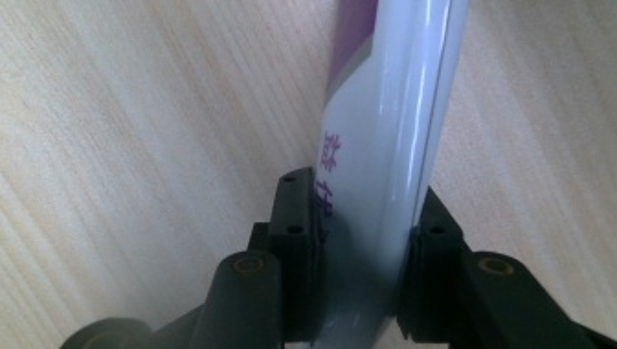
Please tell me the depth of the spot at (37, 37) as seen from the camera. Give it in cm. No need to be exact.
10 cm.
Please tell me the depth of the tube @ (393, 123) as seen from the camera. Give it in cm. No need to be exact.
7 cm.
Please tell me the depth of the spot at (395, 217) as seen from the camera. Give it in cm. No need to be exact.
8 cm.
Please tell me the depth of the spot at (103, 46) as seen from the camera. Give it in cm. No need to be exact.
10 cm.
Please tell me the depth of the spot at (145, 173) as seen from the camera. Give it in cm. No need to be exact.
11 cm.
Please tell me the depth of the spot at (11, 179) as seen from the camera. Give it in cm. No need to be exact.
11 cm.
